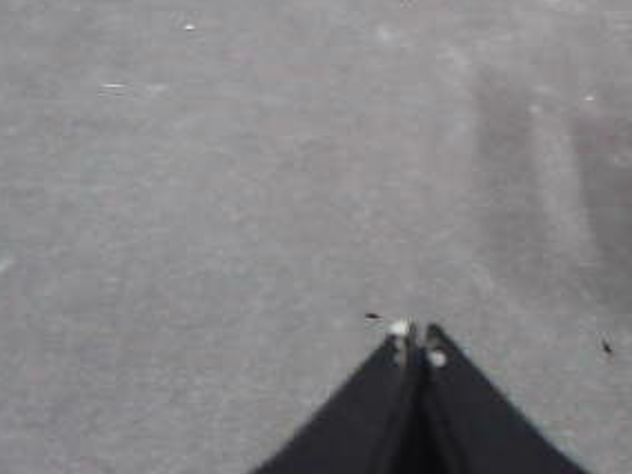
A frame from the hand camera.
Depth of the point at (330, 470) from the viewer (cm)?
9.4

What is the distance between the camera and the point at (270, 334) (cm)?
30.5

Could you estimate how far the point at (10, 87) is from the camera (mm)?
407

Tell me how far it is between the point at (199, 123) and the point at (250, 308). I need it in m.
0.108

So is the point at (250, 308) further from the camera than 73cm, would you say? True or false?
False

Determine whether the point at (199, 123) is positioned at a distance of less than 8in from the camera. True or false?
False

